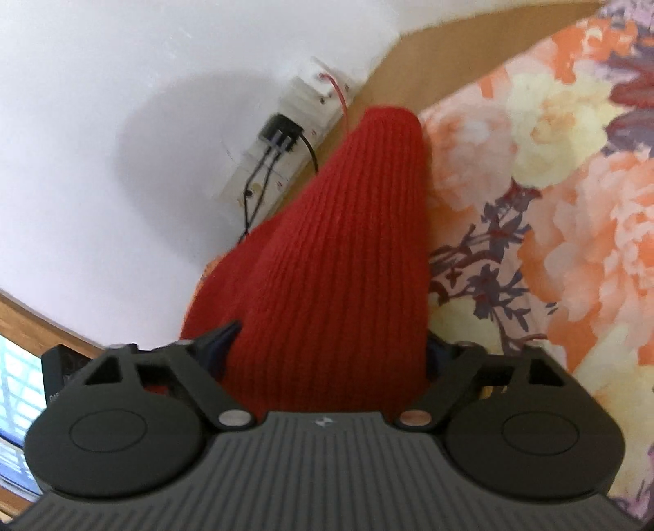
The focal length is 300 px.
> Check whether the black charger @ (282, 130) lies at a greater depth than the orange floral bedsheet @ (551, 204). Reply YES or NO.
YES
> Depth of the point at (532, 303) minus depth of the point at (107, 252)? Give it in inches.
around -10.7 inches
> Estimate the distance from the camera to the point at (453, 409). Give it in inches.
around 2.4 inches
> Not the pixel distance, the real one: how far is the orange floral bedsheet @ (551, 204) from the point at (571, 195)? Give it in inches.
around 0.5 inches
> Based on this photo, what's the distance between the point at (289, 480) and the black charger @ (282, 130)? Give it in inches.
around 14.7 inches
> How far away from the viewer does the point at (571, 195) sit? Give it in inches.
around 4.9 inches
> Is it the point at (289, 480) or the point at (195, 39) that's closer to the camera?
the point at (289, 480)
